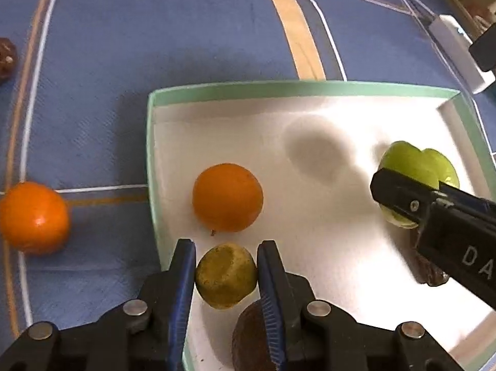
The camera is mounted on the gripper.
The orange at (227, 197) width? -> 3.4 centimeters
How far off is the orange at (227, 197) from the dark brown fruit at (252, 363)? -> 7.8 centimeters
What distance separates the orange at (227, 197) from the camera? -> 14.3 centimeters
